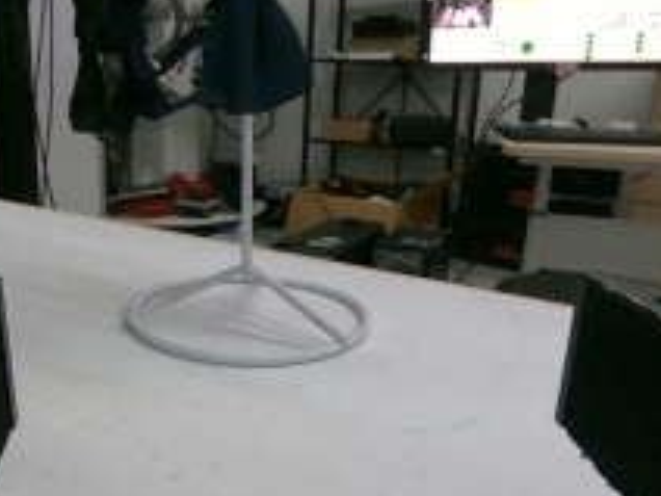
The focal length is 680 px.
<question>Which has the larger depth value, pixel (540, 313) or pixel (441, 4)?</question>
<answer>Pixel (441, 4)</answer>
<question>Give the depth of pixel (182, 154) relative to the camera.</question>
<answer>Around 10.6 ft</answer>
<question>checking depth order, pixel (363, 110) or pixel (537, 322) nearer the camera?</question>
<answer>Pixel (537, 322)</answer>
